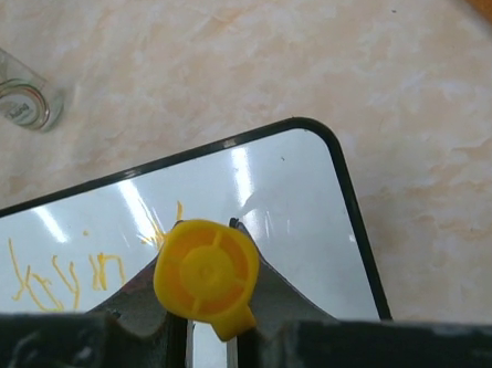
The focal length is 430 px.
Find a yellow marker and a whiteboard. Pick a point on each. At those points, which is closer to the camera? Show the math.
Yellow marker: pixel (207, 269), depth ≈ 8.2 cm
Whiteboard: pixel (62, 250), depth ≈ 28.2 cm
Comparison: 8.2 < 28.2
Answer: yellow marker
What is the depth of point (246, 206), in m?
0.231
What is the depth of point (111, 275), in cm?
27.2
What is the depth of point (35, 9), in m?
0.681
